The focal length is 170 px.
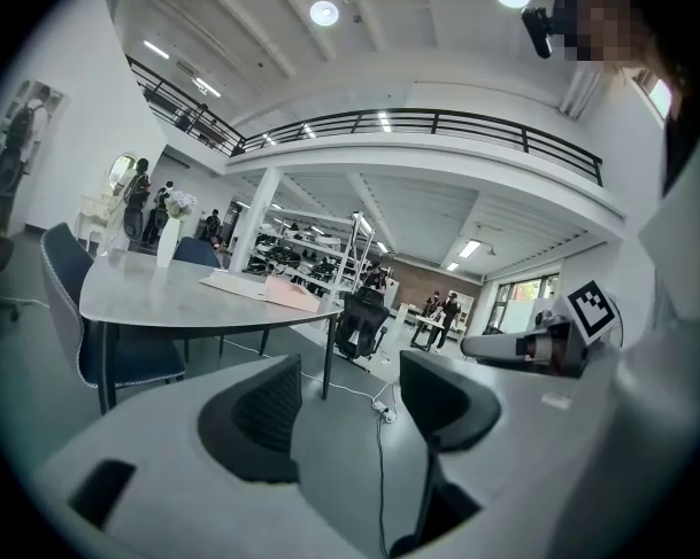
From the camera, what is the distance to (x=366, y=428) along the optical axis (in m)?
0.978

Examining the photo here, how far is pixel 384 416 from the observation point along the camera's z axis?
44.98 inches

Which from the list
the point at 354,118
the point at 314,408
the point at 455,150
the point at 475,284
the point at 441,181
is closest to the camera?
the point at 314,408

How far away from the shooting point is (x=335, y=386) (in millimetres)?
1369

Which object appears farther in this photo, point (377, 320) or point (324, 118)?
point (324, 118)

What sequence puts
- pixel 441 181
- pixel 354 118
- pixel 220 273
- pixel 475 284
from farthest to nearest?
1. pixel 475 284
2. pixel 354 118
3. pixel 441 181
4. pixel 220 273

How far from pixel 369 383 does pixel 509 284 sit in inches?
208.42

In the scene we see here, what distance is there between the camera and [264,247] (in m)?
2.751

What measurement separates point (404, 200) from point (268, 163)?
2.785 m

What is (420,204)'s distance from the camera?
2984 mm

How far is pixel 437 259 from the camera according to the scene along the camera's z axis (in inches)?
210.02

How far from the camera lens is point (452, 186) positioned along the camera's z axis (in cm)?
209.7

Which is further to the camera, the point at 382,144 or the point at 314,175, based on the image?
the point at 314,175

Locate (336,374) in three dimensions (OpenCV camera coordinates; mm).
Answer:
(-132, 926, 1564)

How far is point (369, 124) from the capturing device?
7.418 ft

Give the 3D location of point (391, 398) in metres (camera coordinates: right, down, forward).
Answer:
(0.374, 1.092, 1.391)

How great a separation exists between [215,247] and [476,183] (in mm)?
5021

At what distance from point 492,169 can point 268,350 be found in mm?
2998

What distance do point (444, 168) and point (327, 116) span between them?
271.9 cm

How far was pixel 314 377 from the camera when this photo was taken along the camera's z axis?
55.46 inches

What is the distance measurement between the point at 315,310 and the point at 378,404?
1014mm

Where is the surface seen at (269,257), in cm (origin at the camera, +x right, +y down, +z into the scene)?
(-126.7, -33.8, 256.4)

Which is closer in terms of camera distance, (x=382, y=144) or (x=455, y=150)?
(x=455, y=150)
